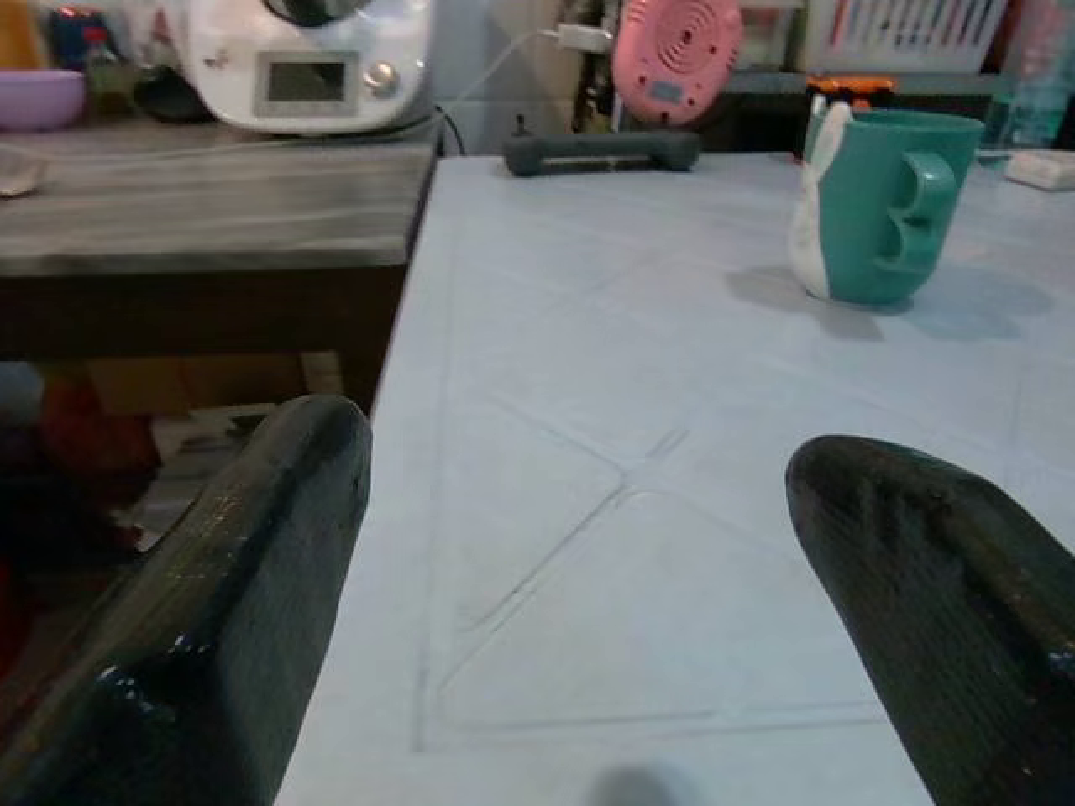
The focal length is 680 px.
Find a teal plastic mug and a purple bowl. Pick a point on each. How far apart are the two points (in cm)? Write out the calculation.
Teal plastic mug: pixel (882, 168), depth ≈ 33.5 cm
Purple bowl: pixel (39, 99), depth ≈ 87.6 cm
Offset in the image plane ≈ 86.5 cm
Depth offset = 87.6 - 33.5 = 54.1 cm
Straight-line distance = sqrt(offset in the image plane^2 + depth offset^2) = sqrt(86.5^2 + 54.1^2) = 102.0 cm
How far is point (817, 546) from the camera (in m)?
0.10
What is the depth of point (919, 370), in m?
0.32
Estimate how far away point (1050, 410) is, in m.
0.29
